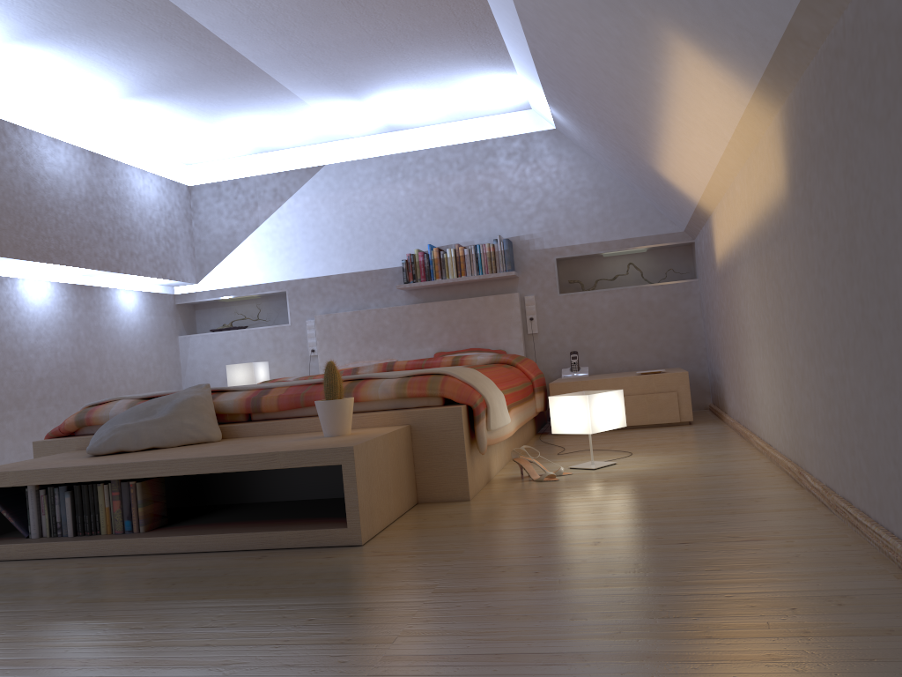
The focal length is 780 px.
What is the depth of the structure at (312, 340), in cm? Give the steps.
Opposite edges: (310, 319), (313, 356)
True size ~ 30.2 cm
Apparent size = sqrt((313 - 310)**2 + (356 - 319)**2) = 37 px
Distance = focal length * true size / apparent size = 780 * 30.2 / 37 = 636.6 cm
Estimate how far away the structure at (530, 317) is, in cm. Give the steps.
Opposite edges: (529, 295), (533, 334)
True size ~ 29.3 cm
Apparent size = sqrt((533 - 529)**2 + (334 - 295)**2) = 39 px
Distance = focal length * true size / apparent size = 780 * 29.3 / 39 = 586.0 cm
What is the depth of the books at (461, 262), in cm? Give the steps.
Opposite edges: (456, 243), (460, 277)
True size ~ 25.9 cm
Apparent size = sqrt((460 - 456)**2 + (277 - 243)**2) = 34 px
Distance = focal length * true size / apparent size = 780 * 25.9 / 34 = 594.2 cm
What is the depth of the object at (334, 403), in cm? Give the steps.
Opposite edges: (332, 360), (332, 437)
True size ~ 28.1 cm
Apparent size = 437 - 360 = 77 px
Distance = focal length * true size / apparent size = 780 * 28.1 / 77 = 284.6 cm
